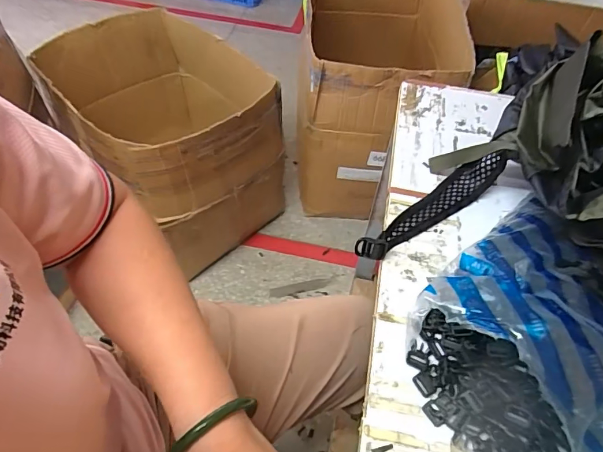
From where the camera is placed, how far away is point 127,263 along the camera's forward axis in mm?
322

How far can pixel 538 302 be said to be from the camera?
375 millimetres

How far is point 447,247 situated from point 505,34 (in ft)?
3.599

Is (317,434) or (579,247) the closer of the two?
(579,247)

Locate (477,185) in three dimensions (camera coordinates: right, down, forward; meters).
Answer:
(0.232, -0.053, 0.557)

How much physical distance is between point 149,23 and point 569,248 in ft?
4.061

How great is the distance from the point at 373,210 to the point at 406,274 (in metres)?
0.434

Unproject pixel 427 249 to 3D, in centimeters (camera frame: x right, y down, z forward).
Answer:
(15.2, 2.8, 50.8)

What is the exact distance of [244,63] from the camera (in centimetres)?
122.1

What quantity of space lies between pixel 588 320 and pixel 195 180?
2.827 feet

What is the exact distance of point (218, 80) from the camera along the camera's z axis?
1.385 metres

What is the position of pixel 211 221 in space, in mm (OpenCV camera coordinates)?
(-251, -12, 1180)

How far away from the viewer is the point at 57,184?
265 mm

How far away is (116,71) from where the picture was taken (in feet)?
4.310

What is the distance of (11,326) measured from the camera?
0.667 ft

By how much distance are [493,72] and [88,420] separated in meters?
1.146

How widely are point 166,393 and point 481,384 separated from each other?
284 mm

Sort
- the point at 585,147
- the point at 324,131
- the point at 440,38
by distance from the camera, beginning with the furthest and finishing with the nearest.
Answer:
the point at 440,38 > the point at 324,131 > the point at 585,147

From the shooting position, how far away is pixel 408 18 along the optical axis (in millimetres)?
1561

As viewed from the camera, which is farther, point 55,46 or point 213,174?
point 55,46

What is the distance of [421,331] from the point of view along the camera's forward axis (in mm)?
432

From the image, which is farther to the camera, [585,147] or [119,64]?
[119,64]

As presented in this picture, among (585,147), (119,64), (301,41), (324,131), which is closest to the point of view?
(585,147)
